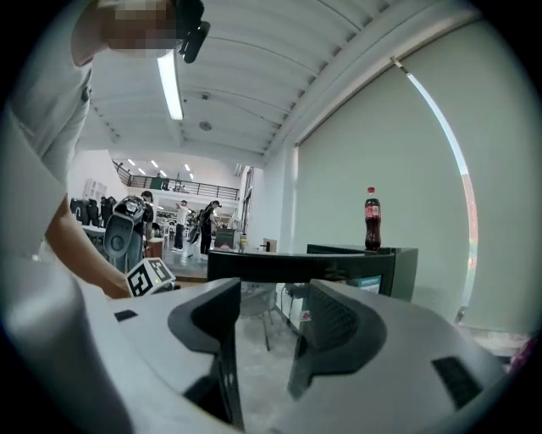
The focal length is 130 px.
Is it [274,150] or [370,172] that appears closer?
[370,172]

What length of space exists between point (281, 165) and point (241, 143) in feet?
3.905

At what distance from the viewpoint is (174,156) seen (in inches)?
170.84

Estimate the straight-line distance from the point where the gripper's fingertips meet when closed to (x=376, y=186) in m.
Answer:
1.077

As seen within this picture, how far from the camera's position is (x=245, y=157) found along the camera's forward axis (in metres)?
2.751

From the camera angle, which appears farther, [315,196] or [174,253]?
[174,253]

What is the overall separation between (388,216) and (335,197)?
539 mm

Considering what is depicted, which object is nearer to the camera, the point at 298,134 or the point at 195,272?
the point at 298,134

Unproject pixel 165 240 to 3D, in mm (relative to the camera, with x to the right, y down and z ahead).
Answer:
(-3489, 745, 3324)

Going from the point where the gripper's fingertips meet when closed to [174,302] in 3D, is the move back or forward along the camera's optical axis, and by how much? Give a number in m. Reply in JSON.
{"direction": "back", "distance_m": 0.059}

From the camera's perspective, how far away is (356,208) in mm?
953

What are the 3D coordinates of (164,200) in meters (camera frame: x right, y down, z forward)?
(-5.014, -0.758, 4.747)

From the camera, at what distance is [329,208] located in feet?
4.092

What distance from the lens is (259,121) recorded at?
1854mm

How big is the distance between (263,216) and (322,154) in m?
1.568

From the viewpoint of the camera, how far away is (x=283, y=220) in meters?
1.790

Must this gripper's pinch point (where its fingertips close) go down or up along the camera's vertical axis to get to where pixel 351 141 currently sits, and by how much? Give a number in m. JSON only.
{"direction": "up", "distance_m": 0.769}

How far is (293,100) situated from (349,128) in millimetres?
975

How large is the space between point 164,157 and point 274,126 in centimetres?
533.8

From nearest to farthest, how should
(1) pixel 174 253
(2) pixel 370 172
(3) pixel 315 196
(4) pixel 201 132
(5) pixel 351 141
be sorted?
(2) pixel 370 172
(5) pixel 351 141
(3) pixel 315 196
(4) pixel 201 132
(1) pixel 174 253

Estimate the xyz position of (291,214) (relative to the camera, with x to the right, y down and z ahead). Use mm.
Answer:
(250, -44, 1838)

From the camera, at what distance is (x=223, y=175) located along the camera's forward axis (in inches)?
204.14

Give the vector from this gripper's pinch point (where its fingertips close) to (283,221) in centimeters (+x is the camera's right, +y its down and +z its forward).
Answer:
(13.0, 1.2, 168.3)

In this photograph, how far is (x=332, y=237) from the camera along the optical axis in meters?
1.174

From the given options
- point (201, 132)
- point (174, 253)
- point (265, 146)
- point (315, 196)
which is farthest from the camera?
point (174, 253)

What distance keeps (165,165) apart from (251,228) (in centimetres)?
497.0

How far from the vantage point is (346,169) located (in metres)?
1.068
